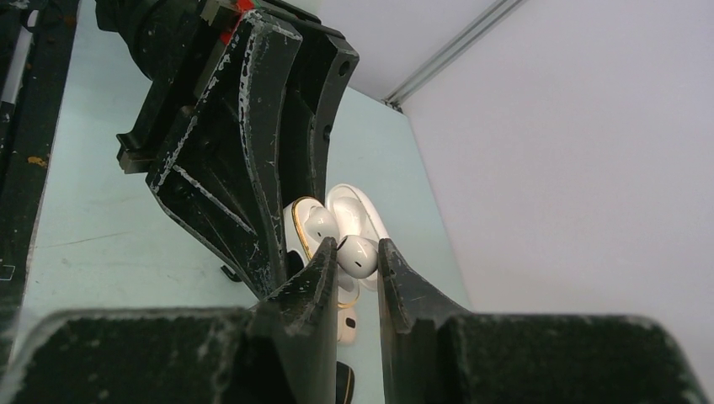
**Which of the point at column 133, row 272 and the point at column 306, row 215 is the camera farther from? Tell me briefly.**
The point at column 133, row 272 is farther.

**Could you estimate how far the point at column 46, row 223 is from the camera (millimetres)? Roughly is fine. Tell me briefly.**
It's about 329 mm away.

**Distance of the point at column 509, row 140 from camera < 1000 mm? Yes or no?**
yes

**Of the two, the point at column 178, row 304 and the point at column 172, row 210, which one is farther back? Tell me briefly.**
My answer is the point at column 178, row 304.

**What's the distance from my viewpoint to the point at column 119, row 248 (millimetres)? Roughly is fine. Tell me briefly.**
I'd say 360 mm.

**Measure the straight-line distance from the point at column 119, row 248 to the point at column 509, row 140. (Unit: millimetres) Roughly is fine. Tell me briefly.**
I'd say 705 mm.

